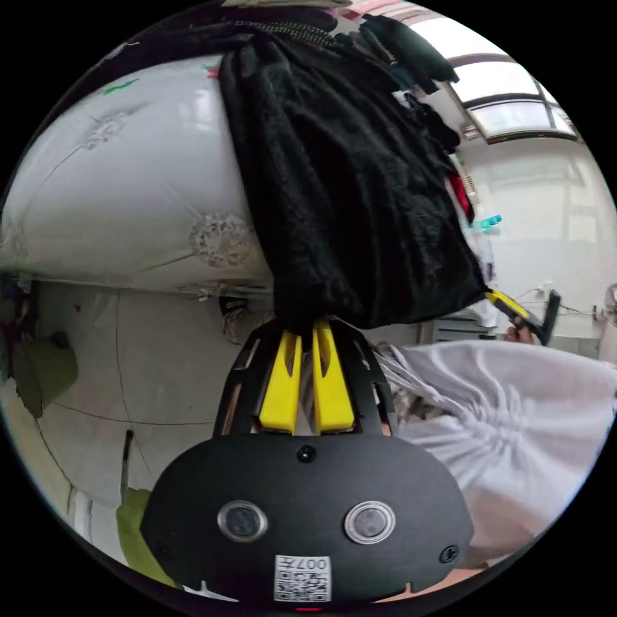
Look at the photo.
The z-distance from the camera to the surface at <216, 275> is 0.113 m.
Checking the surface at <243, 204> against the surface at <188, 279>, the farther from the camera turns out to be the surface at <188, 279>.
